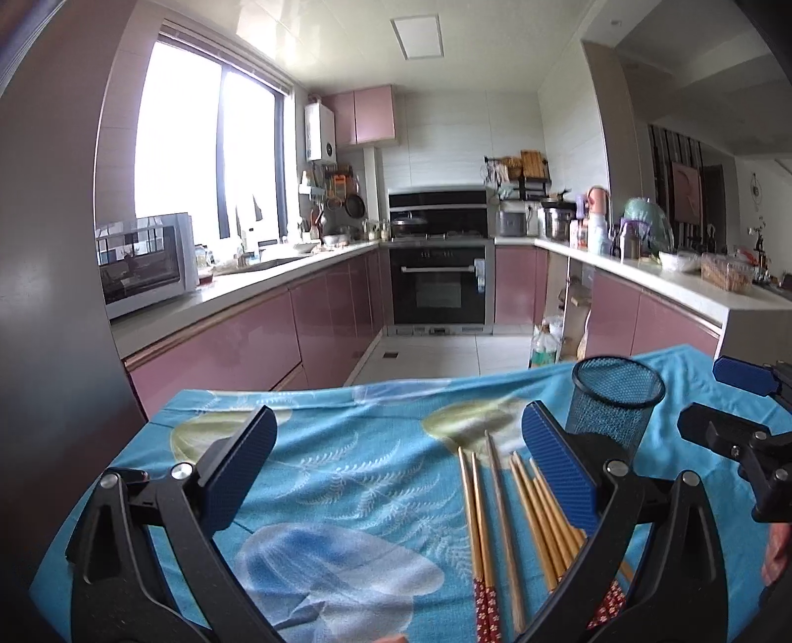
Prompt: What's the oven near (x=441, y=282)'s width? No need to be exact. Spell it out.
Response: eighty-one centimetres

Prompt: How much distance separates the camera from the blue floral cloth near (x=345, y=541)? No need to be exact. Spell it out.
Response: eighteen centimetres

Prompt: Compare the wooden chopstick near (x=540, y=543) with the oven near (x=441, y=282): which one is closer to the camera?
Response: the wooden chopstick

